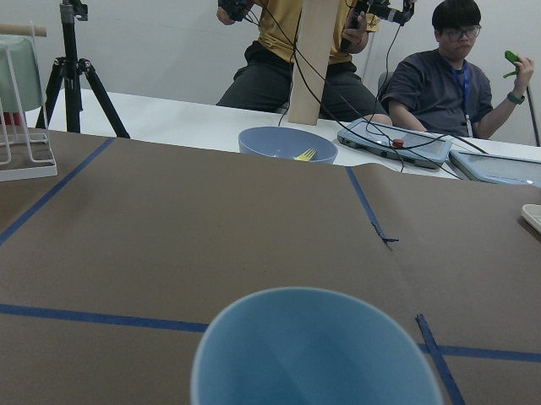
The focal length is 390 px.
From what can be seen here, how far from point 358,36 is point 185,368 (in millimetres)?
1330

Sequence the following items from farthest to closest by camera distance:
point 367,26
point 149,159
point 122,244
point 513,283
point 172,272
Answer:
point 367,26
point 149,159
point 513,283
point 122,244
point 172,272

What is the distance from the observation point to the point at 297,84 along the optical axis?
3.887 feet

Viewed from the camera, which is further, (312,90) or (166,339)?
(312,90)

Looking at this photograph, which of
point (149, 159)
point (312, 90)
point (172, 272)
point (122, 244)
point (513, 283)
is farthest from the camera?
point (312, 90)

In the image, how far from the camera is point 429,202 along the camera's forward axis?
0.59 m

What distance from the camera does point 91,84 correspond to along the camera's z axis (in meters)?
0.80

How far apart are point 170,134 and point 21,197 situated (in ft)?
1.86

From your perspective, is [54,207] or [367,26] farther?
[367,26]

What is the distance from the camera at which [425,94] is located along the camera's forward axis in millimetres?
1767

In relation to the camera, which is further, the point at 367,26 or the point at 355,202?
the point at 367,26

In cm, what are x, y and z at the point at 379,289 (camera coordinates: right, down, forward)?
(10.8, 8.5, 39.2)

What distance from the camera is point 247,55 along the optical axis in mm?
1608

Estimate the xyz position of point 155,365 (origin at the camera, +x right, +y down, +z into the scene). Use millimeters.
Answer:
(-83, 115, 280)

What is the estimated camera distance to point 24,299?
0.32 m

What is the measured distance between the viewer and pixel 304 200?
0.54 meters

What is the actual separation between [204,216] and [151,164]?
0.17 metres

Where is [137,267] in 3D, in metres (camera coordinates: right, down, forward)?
(-0.126, 0.059, 0.372)

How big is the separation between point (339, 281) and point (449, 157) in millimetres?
862

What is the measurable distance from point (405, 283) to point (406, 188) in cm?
25.7

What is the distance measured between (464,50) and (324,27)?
0.97 meters

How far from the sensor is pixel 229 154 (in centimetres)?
65.4

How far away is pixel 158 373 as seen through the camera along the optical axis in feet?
0.90
